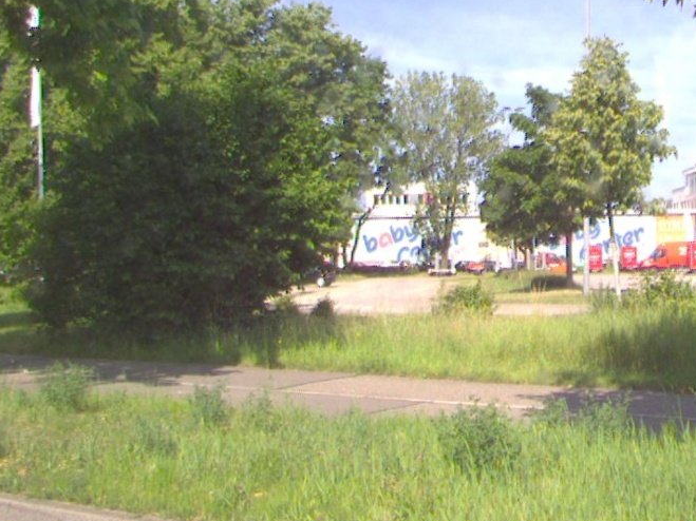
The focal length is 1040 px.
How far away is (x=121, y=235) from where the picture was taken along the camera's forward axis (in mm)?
19525

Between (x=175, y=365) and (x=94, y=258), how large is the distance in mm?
5872

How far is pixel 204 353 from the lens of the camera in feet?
58.8

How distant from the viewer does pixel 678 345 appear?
1358 cm

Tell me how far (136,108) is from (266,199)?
4.59m

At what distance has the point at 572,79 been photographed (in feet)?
76.9

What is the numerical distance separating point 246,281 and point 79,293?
3.97 meters

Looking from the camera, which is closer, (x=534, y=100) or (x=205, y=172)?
(x=205, y=172)

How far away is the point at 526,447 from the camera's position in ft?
21.2

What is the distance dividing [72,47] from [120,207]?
159 inches

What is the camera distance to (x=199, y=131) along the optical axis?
19158mm

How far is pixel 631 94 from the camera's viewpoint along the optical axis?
22.8 meters

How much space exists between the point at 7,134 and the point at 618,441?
59.8 metres

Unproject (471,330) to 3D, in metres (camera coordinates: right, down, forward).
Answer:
(2.01, 1.10, 16.66)

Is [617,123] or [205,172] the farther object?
[617,123]

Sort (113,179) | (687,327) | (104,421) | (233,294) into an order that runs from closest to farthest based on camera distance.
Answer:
1. (104,421)
2. (687,327)
3. (113,179)
4. (233,294)

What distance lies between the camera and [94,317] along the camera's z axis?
21.7 metres

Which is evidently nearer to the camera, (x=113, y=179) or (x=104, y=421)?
(x=104, y=421)

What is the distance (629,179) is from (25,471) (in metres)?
17.5

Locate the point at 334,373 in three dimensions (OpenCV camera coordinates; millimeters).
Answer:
(-168, 1616, 15556)

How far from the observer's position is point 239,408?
1123cm

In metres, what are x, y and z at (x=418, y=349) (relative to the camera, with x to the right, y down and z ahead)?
(1.09, 1.30, 15.69)

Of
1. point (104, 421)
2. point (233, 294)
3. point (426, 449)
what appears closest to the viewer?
point (426, 449)
